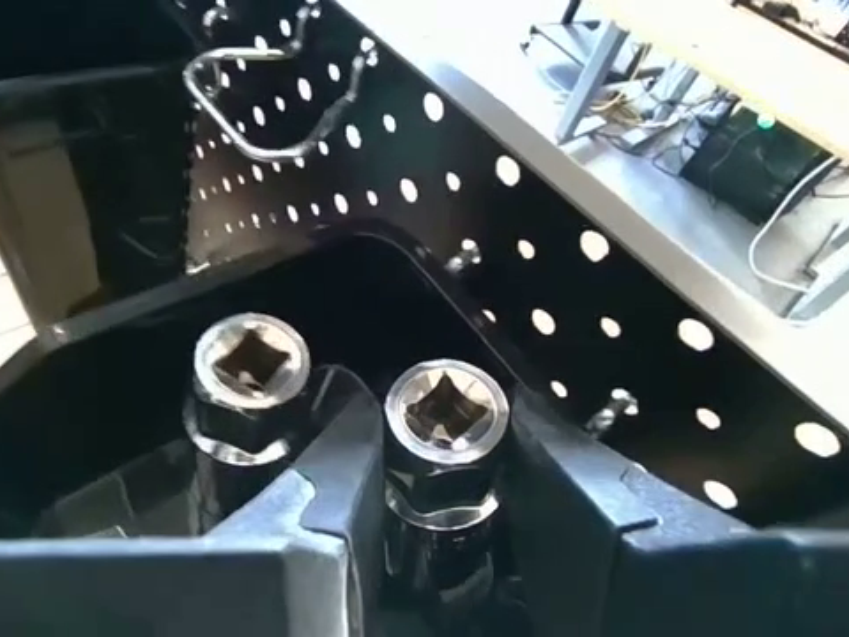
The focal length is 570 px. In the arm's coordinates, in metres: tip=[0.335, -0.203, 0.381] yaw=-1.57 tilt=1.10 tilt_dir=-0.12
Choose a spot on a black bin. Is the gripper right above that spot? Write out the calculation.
Black bin: pixel (45, 407)
Where the gripper would land: (446, 418)
Error right in the image ~ -0.078 m
Error up in the image ~ 0.003 m
Image right, in the arm's axes = (cos(yaw), sin(yaw)) = (cos(-1.57), sin(-1.57)) = (0.001, -1.000)
Image up, in the arm's axes = (-sin(yaw), cos(yaw)) = (1.000, 0.001)
Move = error right * image right + error up * image up = -0.078 * (0.001, -1.000) + 0.003 * (1.000, 0.001) = (0.003, 0.078) m
Target = tip + move = (0.335, -0.203) + (0.003, 0.078) = (0.338, -0.125) m
Distance to move = sqrt(0.003**2 + 0.078**2) = 0.078 m
Lined up (within 0.02 m)? 0.078 >= 0.02, so no
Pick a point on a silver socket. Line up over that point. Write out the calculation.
Silver socket: pixel (446, 425)
Where the gripper would land: (446, 418)
Error right in the image ~ -0.004 m
Error up in the image ~ -0.009 m
Image right, in the arm's axes = (cos(yaw), sin(yaw)) = (cos(-1.57), sin(-1.57)) = (0.001, -1.000)
Image up, in the arm's axes = (-sin(yaw), cos(yaw)) = (1.000, 0.001)
Move = error right * image right + error up * image up = -0.004 * (0.001, -1.000) + (-0.009) * (1.000, 0.001) = (-0.009, 0.004) m
Target = tip + move = (0.335, -0.203) + (-0.009, 0.004) = (0.326, -0.199) m
Distance to move = sqrt((-0.009)**2 + 0.004**2) = 0.010 m
Already lined up (within 0.02 m)? 0.010 < 0.02, so yes
